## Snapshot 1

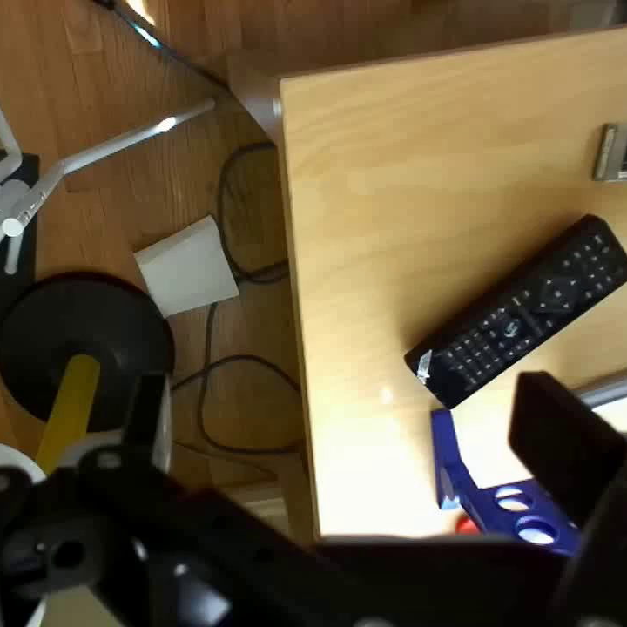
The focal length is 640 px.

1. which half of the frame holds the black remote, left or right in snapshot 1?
right
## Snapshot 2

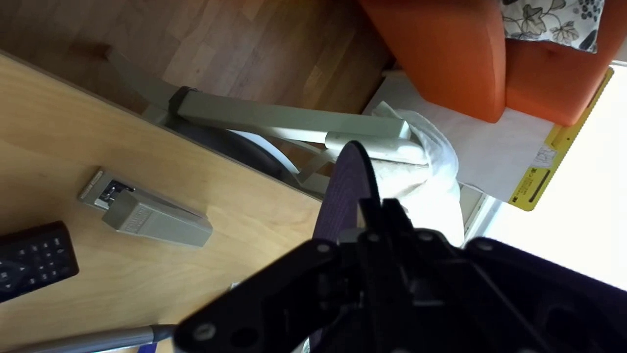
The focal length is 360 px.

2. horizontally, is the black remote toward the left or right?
left
